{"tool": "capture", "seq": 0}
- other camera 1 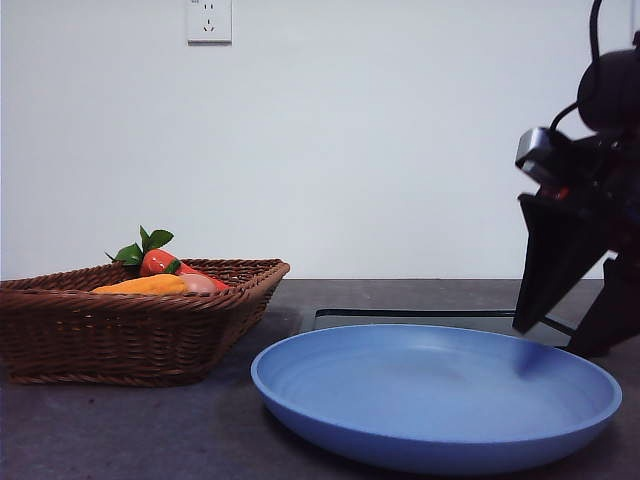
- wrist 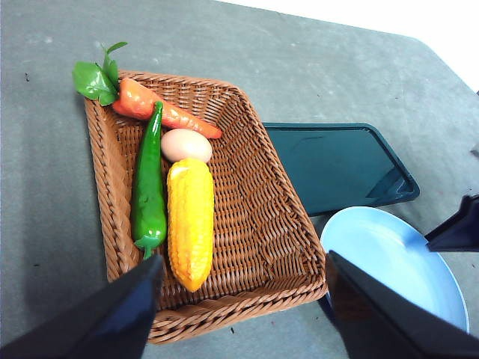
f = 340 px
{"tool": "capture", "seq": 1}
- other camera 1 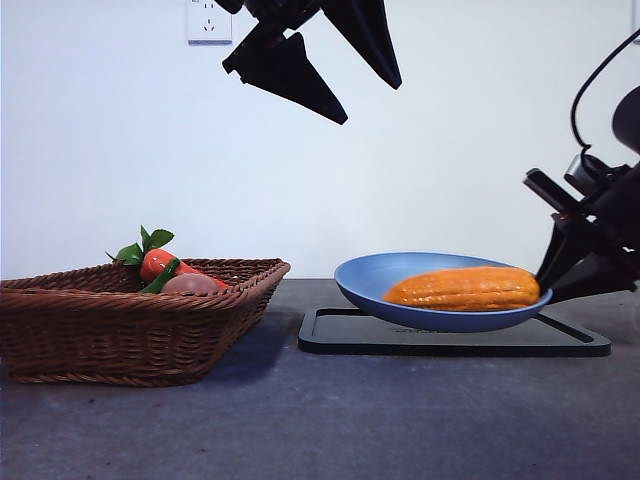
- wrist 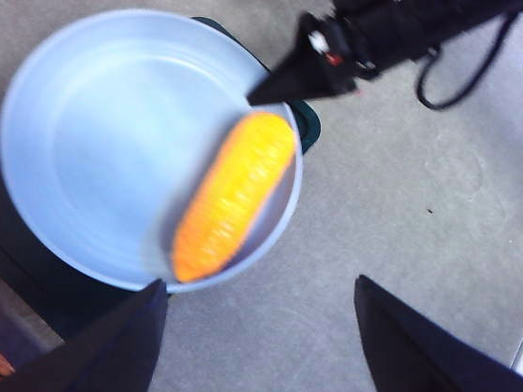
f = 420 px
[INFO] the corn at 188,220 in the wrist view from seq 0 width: 4.3 cm
